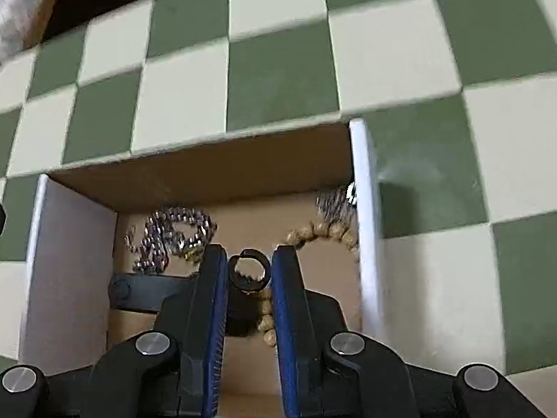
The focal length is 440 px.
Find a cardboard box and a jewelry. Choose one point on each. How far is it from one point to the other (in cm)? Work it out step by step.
Cardboard box: at (256, 185), depth ≈ 23.9 cm
Jewelry: at (162, 240), depth ≈ 26.9 cm
Difference across the image ≈ 7.0 cm
Depth difference = 26.9 - 23.9 = 3.0 cm
Total distance = √(difference across the image² + depth difference²) = √(7.0² + 3.0²) = 7.6 cm
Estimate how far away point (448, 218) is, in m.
0.210
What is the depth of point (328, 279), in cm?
22.1
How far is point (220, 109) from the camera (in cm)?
29.7
